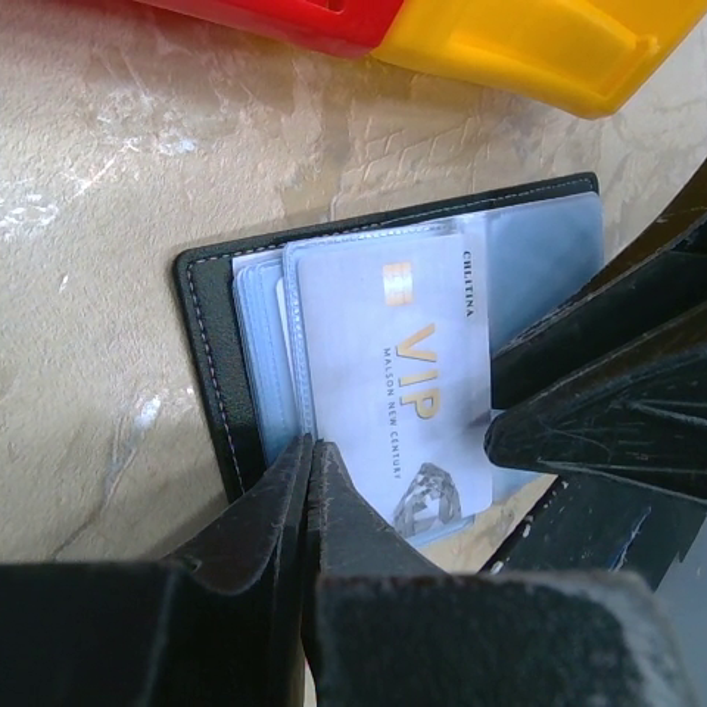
L/R offset from the fingertips to the card holder at pixel (202,268) ... 24 mm left
lateral correction for the pale VIP card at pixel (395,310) ... right
the card holder at pixel (202,268) forward offset from fingertips along the gripper's pointing direction ... 23 mm
the yellow bin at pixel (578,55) horizontal side vs hand ... right
